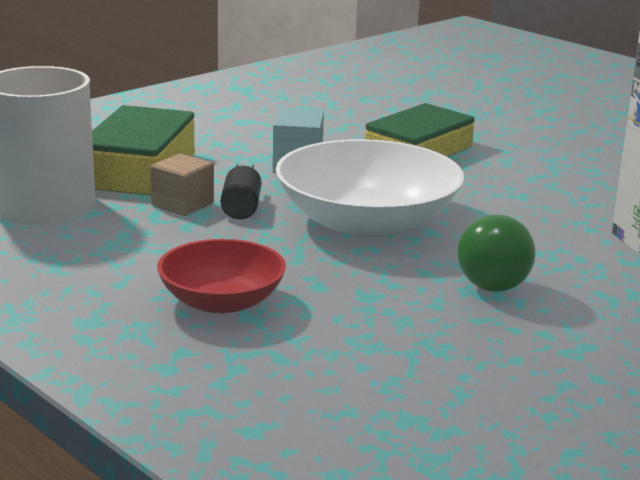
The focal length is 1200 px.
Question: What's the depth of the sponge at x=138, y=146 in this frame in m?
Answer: 0.959

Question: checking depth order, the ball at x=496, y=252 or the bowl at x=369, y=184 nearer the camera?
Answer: ball

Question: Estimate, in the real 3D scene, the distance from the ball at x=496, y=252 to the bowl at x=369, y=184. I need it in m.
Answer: 0.201

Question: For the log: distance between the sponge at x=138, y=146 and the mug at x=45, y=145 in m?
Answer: 0.092

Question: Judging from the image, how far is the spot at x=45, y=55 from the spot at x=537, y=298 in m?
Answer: 3.738

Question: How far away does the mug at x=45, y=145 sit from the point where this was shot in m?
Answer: 0.887

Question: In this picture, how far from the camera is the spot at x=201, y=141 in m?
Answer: 1.093

